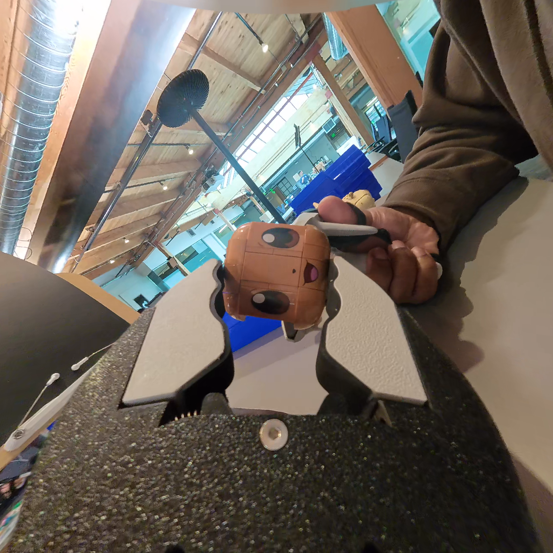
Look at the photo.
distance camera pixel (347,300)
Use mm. 93 millimeters.
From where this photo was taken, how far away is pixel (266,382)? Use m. 0.309 meters.
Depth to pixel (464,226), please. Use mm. 278 millimeters.
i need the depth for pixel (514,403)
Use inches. 5.0 inches.
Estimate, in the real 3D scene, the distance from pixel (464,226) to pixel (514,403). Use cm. 22.0 centimeters.
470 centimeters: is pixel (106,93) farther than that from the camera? No.
